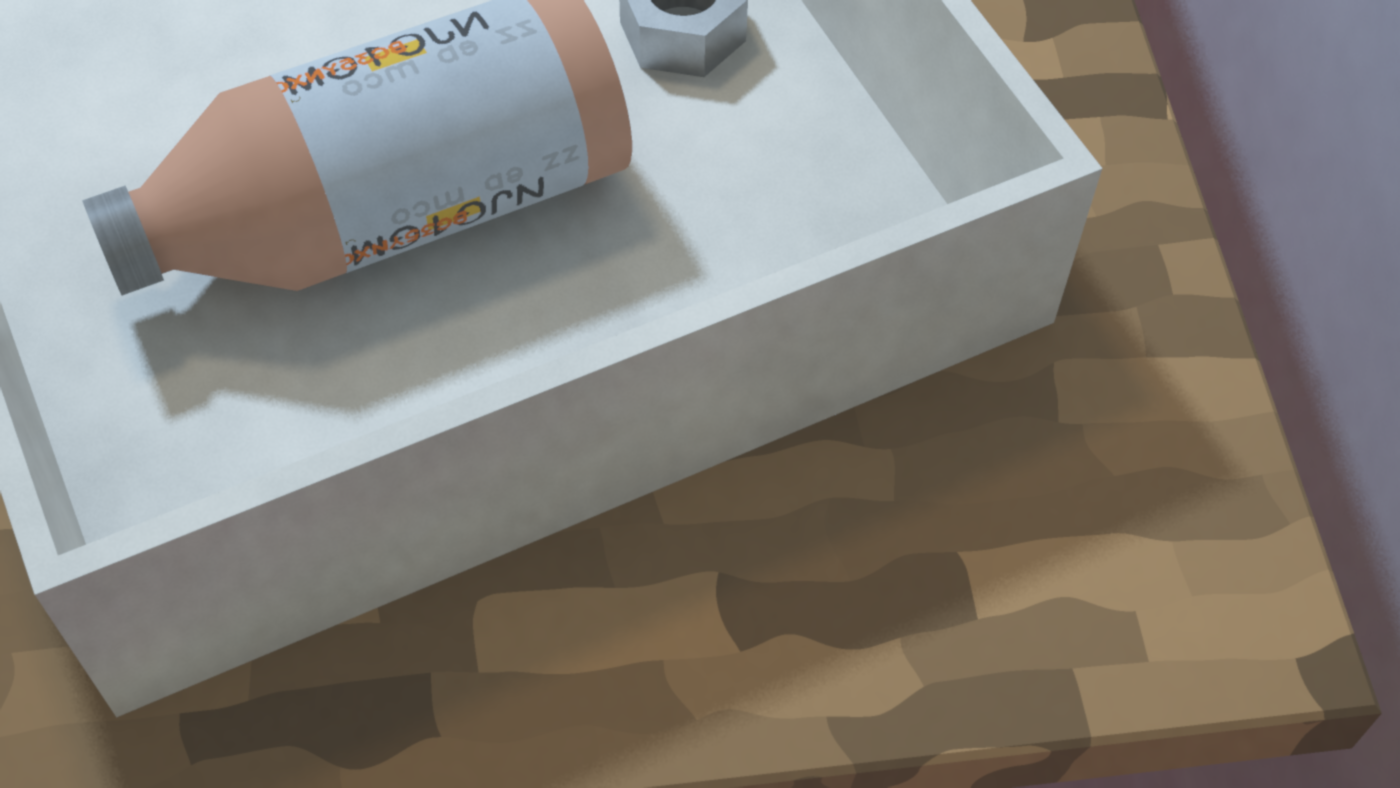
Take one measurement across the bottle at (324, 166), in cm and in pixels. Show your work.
True size ≈ 15.8 cm
Opposite edges: (101, 248), (613, 62)
Size in the image = √((613 - 101)² + (248 - 62)²) = 545 px
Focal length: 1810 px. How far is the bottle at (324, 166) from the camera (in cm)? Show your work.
Distance = focal length × true size / size in the image = 1810 × 15.8 / 545 = 52.5 cm
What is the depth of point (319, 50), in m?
0.62
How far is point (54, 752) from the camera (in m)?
0.48
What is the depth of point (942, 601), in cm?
51.3
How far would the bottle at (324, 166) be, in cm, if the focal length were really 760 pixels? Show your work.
Distance = focal length × true size / size in the image = 760 × 15.8 / 545 = 22.0 cm
